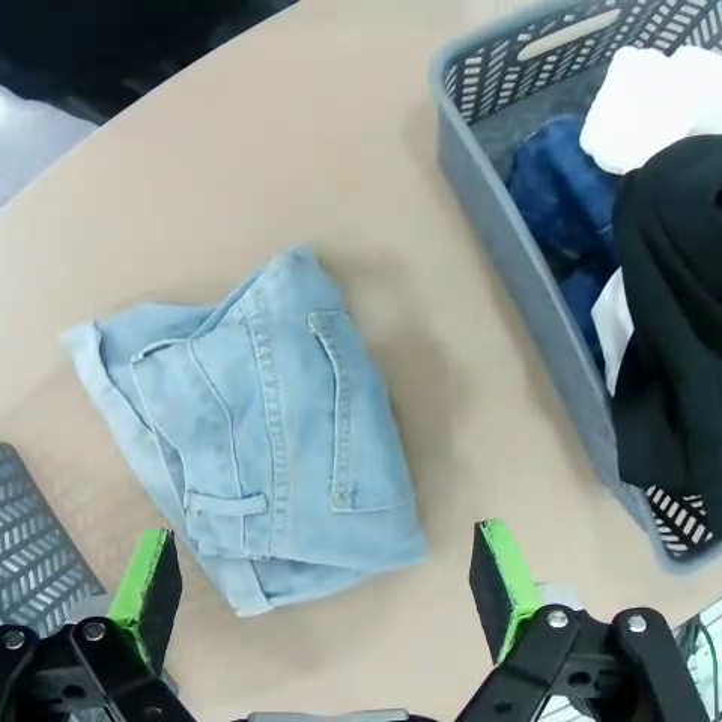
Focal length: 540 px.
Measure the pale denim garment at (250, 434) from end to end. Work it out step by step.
Actual size ≈ 21.5 cm
Endpoints: (204, 308), (311, 598)
Size in pixels = √((311 - 204)² + (598 - 308)²) = 309 px
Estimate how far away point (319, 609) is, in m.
0.394
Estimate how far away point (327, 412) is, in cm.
32.9
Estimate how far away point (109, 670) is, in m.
0.085
